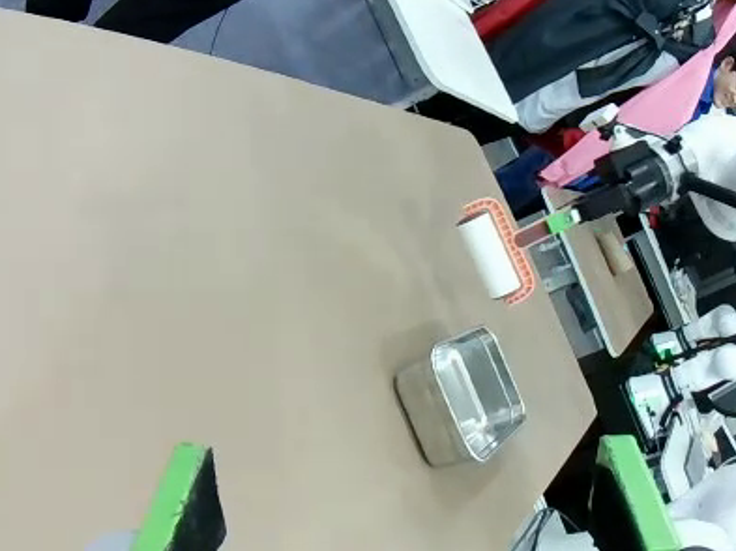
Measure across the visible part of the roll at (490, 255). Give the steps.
Real size: about 10.0 cm
Edges: (472, 218), (508, 293)
Apparent size = sqrt((508 - 472)^2 + (293 - 218)^2) = 83 px
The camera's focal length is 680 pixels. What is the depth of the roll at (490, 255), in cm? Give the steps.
Distance = focal length * real size / apparent size = 680 * 10.0 / 83 = 81.9 cm
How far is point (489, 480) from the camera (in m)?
0.763
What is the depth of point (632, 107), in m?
2.011
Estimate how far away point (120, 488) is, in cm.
37.1
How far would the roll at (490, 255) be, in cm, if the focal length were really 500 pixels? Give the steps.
Distance = focal length * real size / apparent size = 500 * 10.0 / 83 = 60.2 cm
